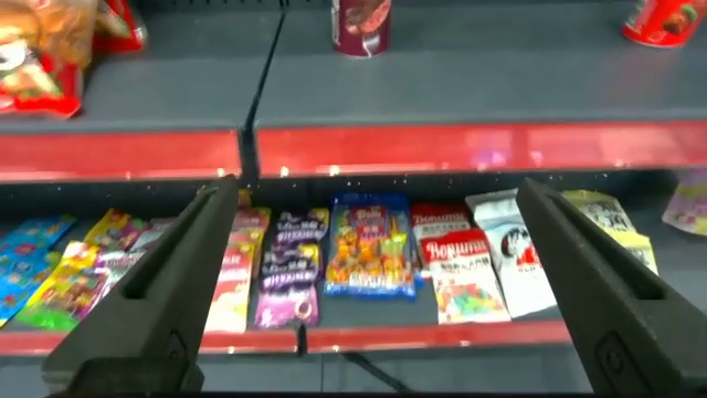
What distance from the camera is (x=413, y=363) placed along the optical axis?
92.0 centimetres

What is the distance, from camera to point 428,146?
1.038 ft

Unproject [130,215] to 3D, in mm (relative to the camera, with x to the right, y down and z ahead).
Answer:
(-474, 16, 764)

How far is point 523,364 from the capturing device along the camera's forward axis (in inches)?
36.24

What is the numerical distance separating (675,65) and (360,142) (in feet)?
1.142

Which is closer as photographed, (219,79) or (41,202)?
(219,79)

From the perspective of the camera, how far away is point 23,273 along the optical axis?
696 millimetres

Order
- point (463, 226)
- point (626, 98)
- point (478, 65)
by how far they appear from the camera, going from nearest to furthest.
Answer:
point (626, 98) < point (478, 65) < point (463, 226)

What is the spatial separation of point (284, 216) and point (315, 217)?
0.212ft

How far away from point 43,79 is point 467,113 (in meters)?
0.384

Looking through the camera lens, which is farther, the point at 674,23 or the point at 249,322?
the point at 249,322

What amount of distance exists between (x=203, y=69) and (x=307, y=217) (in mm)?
389

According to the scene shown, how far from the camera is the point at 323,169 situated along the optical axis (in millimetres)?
320

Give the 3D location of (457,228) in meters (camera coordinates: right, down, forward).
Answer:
(0.197, 0.040, 0.691)

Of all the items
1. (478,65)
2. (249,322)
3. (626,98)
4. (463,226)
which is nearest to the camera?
(626,98)

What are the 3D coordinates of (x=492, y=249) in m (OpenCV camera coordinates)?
(0.250, 0.077, 0.658)

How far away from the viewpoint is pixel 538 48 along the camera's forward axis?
0.412 meters

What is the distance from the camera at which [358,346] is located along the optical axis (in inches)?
23.88

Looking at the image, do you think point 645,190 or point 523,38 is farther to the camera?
point 645,190

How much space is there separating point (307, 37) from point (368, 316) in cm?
43.2

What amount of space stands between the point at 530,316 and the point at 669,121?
397mm

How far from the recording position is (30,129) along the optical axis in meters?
0.315

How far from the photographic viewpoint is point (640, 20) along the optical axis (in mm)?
408
